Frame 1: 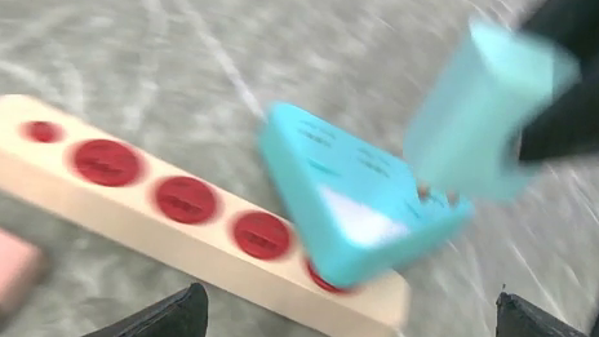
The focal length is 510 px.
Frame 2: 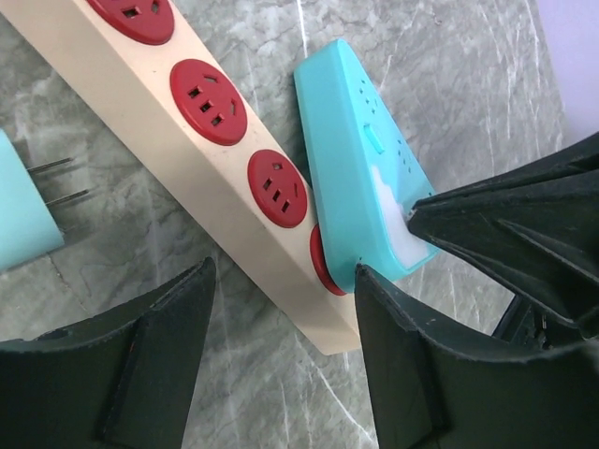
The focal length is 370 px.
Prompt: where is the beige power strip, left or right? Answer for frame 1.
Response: Left.

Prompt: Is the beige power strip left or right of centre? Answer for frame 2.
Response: Left.

